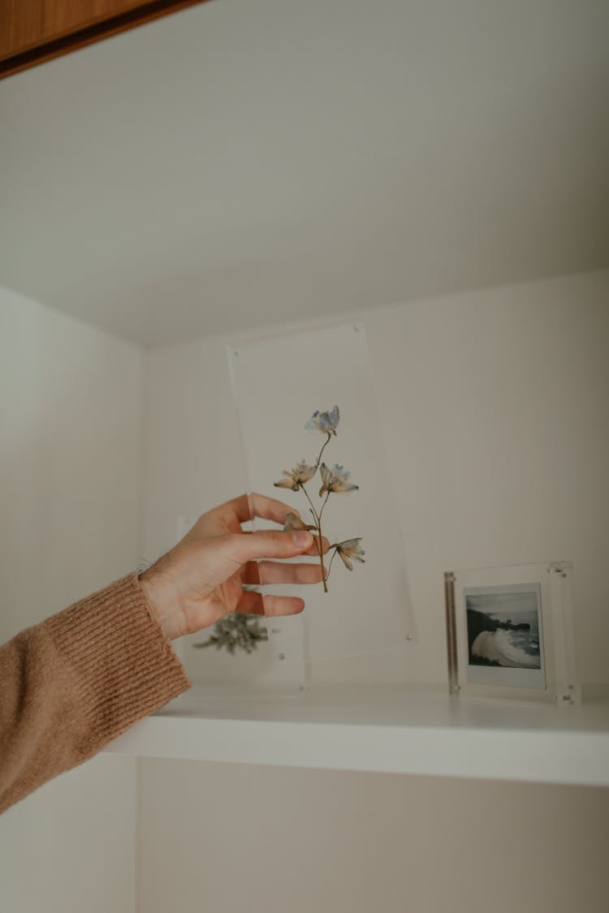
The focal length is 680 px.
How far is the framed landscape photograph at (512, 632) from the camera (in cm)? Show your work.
Endpoints: (521, 565), (521, 698)
Real span ≈ 14.7 cm
Span in the image = 698 − 565 = 133 px
Depth = focal length × real span ÷ span in the image = 680 × 14.7 ÷ 133 = 75.2 cm
